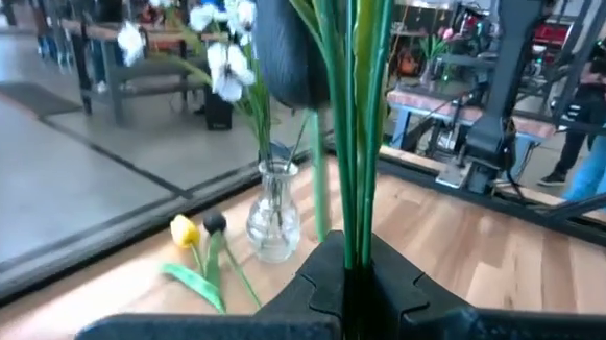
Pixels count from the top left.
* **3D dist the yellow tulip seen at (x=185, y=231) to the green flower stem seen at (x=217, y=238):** 2 inches.
